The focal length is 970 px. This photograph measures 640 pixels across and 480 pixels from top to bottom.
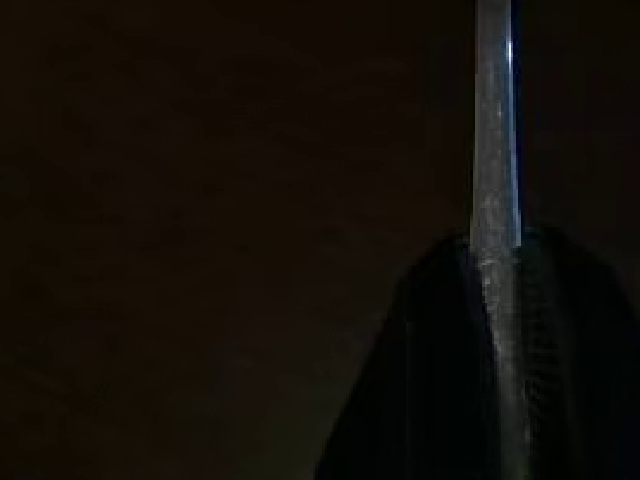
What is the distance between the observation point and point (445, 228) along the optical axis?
0.353 ft

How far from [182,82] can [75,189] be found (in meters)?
0.02

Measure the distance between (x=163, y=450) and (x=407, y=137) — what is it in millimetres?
44

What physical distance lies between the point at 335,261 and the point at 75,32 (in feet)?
0.17

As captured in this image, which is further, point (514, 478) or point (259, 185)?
point (259, 185)

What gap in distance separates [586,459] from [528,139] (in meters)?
0.05

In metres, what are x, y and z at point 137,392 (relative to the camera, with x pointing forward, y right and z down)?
(0.111, -0.020, 0.017)

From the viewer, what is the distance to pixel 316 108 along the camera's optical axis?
0.383ft

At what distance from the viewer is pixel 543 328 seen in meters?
0.09

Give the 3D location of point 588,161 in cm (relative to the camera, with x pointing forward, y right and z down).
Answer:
(10.9, 3.1, -0.9)

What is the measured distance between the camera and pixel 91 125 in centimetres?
12.5

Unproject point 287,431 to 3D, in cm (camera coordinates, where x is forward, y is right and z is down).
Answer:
(10.5, -0.3, 2.0)

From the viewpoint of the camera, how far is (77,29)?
13.1 centimetres

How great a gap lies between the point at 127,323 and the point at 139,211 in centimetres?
1.4

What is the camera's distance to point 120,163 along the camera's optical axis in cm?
12.2

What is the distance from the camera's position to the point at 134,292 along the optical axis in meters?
0.12

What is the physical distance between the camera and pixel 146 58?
0.415ft

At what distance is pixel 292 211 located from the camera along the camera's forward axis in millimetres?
113
